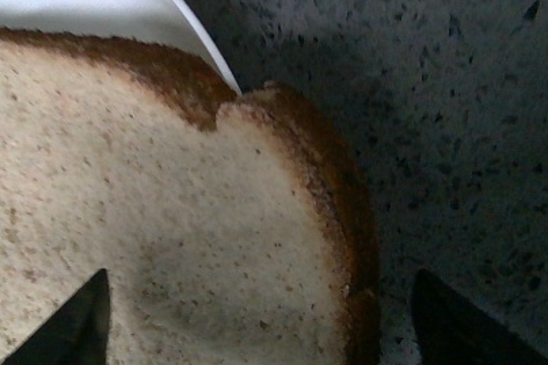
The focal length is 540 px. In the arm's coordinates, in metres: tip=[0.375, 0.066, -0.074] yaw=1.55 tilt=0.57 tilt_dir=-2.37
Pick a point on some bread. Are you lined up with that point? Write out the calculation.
Bread: pixel (50, 159)
Where the gripper would land: (249, 284)
Gap right in the image ≈ -0.045 m
Gap up in the image ≈ 0.020 m
Image right, in the arm's axes = (cos(yaw), sin(yaw)) = (cos(1.55), sin(1.55)) = (0.021, 1.000)
Image up, in the arm's axes = (-sin(yaw), cos(yaw)) = (-1.000, 0.021)
Move = gap right × image right + gap up × image up = -0.045 × (0.021, 1.000) + 0.020 × (-1.000, 0.021) = (-0.021, -0.045) m
Goal = tip + move = (0.375, 0.066) + (-0.021, -0.045) = (0.354, 0.021) m
Length of the move = √((-0.021)² + (-0.045)²) = 0.050 m
Lined up (within 0.02 m)? 0.050 ≥ 0.02, so no
